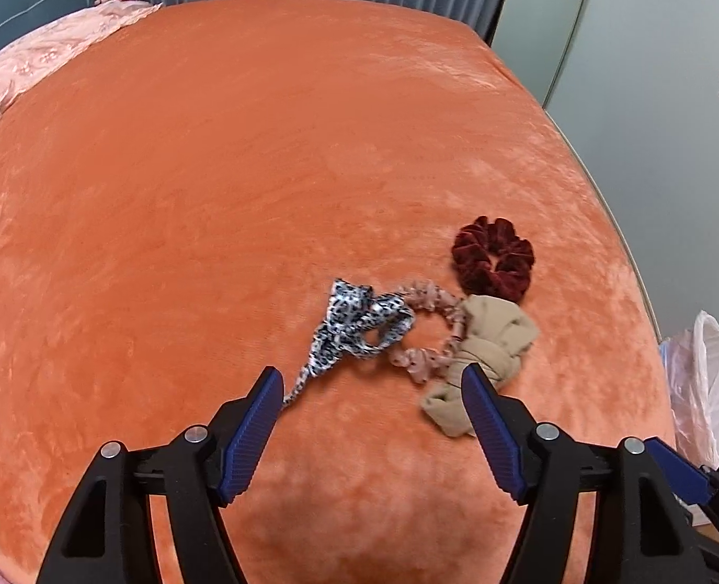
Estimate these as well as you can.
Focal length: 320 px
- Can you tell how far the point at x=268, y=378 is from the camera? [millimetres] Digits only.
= 107
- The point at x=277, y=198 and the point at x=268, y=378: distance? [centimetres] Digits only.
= 20.4
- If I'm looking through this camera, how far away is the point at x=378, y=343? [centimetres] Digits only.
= 18.7
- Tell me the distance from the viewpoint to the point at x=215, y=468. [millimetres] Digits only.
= 66
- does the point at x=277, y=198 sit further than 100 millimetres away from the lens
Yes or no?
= Yes.
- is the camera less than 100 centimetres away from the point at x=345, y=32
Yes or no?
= Yes.
